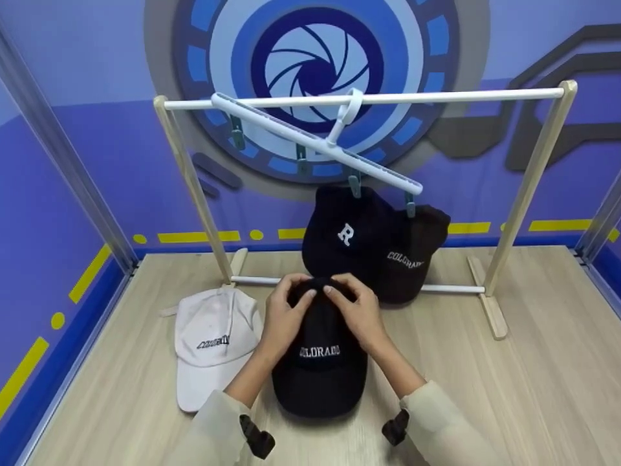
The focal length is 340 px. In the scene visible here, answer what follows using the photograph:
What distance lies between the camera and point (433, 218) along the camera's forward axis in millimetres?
635

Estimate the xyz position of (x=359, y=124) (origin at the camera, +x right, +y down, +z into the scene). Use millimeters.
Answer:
(98, -219, 685)

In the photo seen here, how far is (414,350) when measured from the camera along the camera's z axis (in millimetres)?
689

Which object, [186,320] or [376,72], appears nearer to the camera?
[376,72]

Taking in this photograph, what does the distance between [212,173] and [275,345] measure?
43.1 centimetres

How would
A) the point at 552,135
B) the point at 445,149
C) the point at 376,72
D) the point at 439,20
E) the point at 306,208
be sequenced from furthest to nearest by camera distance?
1. the point at 306,208
2. the point at 445,149
3. the point at 376,72
4. the point at 439,20
5. the point at 552,135

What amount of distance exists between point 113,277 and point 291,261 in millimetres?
476

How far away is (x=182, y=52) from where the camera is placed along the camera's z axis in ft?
1.988

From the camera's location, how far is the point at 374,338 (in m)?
0.526

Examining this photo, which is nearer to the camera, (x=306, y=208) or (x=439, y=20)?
(x=439, y=20)

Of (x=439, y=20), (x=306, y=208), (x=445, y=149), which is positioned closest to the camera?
(x=439, y=20)

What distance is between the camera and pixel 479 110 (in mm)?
662

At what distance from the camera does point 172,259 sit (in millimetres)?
934

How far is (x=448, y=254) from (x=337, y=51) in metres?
0.552

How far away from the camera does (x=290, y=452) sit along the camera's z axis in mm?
569

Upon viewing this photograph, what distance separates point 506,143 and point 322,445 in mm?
677

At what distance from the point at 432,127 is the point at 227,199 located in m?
0.487

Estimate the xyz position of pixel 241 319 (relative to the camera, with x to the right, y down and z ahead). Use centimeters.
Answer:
(-14.1, 17.6, 70.6)

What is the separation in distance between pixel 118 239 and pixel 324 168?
1.875 feet

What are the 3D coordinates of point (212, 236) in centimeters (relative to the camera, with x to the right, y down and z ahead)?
(-20.6, 0.8, 73.1)

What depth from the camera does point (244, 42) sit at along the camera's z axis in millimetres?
591

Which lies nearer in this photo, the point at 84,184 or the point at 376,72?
the point at 376,72

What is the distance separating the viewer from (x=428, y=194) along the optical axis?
2.618ft
